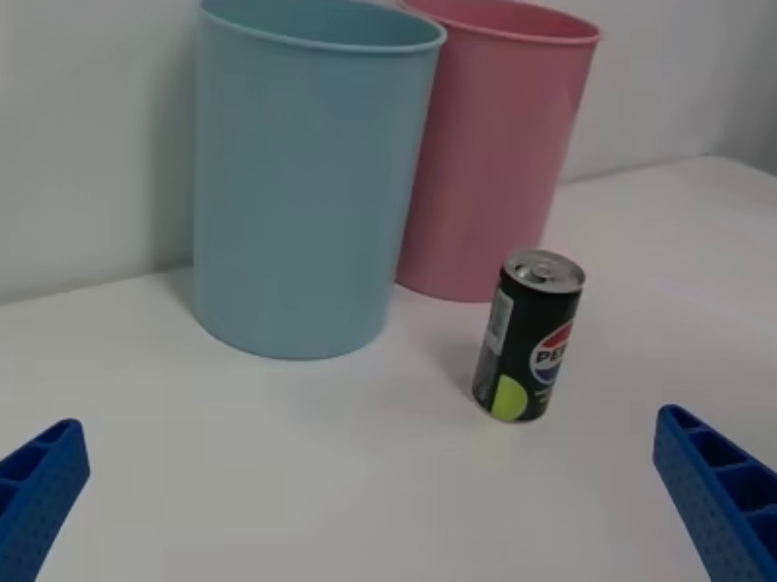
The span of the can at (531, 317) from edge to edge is 46 millimeters.
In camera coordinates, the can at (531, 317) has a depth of 449 millimeters.
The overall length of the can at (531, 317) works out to 108 millimeters.
